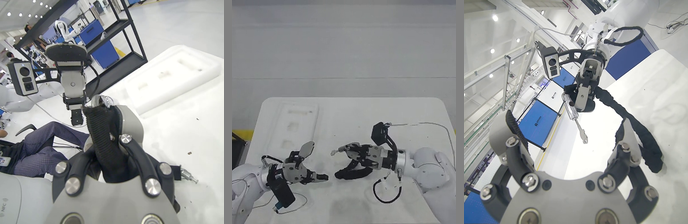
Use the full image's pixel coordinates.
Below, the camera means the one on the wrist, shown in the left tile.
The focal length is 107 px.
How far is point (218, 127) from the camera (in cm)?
25.9
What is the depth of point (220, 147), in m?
0.23
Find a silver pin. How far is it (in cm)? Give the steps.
Position in the image: (187, 174)
Edge pixels: (180, 171), (198, 181)
Apparent span = √((198 − 180)² + (181 − 171)²) = 21 px
Actual span ≈ 4.3 cm
Distance = focal length × actual span ÷ apparent span = 107 × 4.3 ÷ 21 = 21.9 cm
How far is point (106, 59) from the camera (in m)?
2.22
